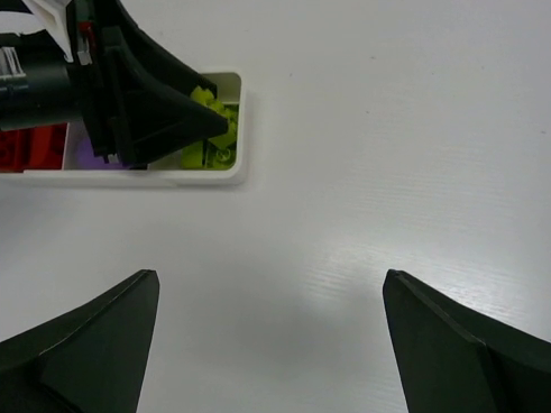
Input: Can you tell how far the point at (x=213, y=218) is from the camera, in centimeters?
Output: 42 cm
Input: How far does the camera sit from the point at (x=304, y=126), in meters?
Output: 0.42 m
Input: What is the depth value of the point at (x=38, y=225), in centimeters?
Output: 45 cm
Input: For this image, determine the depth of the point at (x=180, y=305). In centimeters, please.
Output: 41 cm
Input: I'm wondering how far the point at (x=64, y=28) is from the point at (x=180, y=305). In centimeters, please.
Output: 25 cm
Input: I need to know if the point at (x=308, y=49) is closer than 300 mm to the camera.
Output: No
